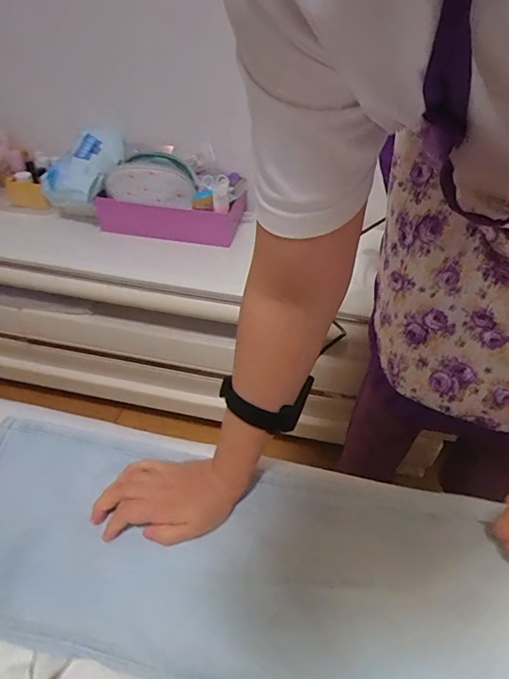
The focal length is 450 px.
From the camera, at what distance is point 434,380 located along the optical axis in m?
0.59

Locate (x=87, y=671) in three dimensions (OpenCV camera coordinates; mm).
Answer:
(-138, 274, 369)

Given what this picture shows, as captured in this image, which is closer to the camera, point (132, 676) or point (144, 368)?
point (132, 676)

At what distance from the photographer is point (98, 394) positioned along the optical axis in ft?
3.54

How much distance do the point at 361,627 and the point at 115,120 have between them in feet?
3.50

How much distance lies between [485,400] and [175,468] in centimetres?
38.7

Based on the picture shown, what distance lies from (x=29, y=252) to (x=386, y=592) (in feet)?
2.71

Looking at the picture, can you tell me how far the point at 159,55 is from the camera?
1.17 m

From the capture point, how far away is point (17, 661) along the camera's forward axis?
0.37 meters

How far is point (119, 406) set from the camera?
3.613ft

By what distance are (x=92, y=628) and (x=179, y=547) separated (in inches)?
3.89

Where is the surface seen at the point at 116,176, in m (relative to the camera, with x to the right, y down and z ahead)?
(-0.268, -0.318, 0.871)

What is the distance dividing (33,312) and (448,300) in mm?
815

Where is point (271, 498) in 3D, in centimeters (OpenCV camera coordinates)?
(1.9, 17.4, 48.9)

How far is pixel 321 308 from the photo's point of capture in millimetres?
375

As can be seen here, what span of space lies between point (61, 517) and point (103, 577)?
0.264 feet

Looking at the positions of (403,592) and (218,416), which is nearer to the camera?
(403,592)

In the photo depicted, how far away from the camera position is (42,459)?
1.631 ft

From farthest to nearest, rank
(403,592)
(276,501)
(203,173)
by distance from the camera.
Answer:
1. (203,173)
2. (276,501)
3. (403,592)

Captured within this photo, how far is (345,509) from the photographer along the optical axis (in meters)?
0.48

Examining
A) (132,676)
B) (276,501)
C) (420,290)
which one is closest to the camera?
(132,676)

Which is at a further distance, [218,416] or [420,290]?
[218,416]

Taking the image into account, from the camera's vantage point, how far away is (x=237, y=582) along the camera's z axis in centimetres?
42.3
